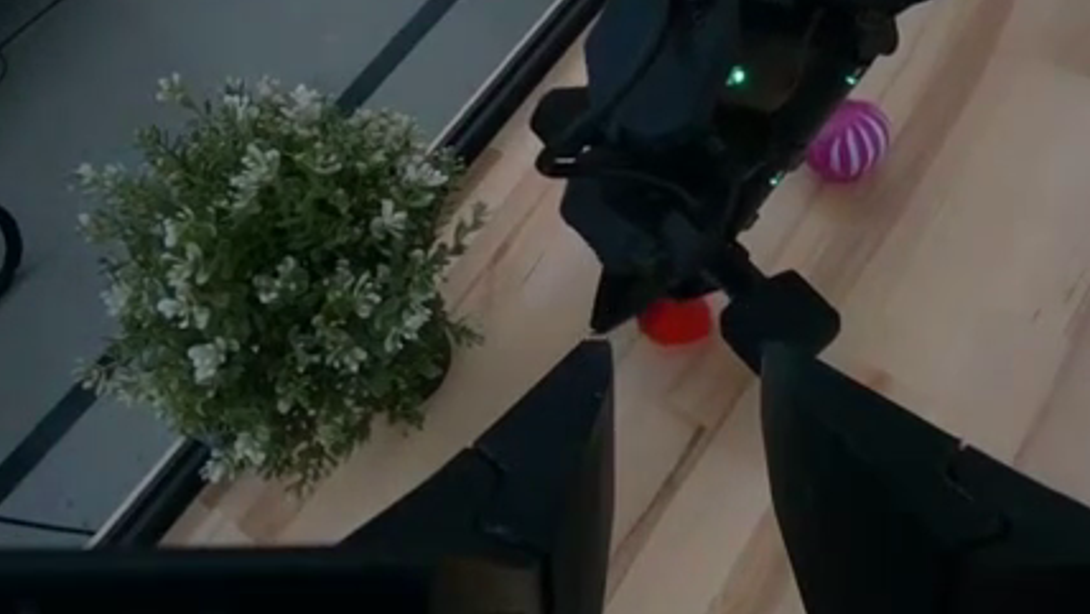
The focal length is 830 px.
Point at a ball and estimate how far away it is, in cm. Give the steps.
Location: (851, 143)
Edges: (819, 175), (882, 112)
Span in the image = √((882 − 819)² + (175 − 112)²) = 89 px
True span ≈ 5.2 cm
Distance from the camera = focal length × true span ÷ span in the image = 830 × 5.2 ÷ 89 = 48.5 cm
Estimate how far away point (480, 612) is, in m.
0.042
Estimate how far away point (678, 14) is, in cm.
30.3
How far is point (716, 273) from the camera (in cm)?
39.2
